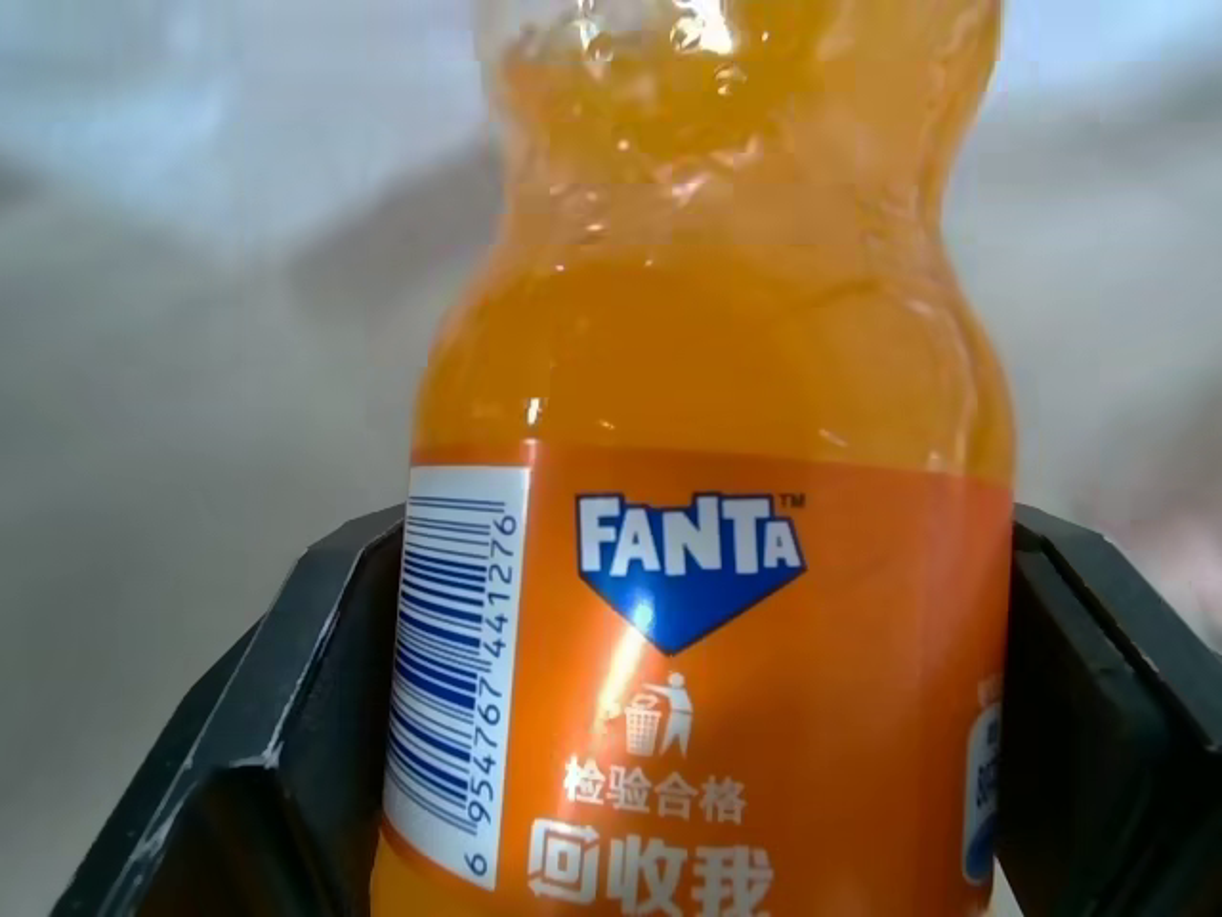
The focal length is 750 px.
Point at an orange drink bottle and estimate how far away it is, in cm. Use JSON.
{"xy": [701, 640], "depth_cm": 5.9}
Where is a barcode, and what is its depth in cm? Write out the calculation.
Position in the image: (464, 526)
Edge pixels: (437, 863), (469, 467)
Size in the image = √((469 − 437)² + (863 − 467)²) = 397 px
Real size ≈ 3.4 cm
Distance from the camera = focal length × real size ÷ size in the image = 750 × 3.4 ÷ 397 = 6.4 cm
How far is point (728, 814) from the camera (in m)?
0.057
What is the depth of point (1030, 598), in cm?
6.9
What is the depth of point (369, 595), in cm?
7.3
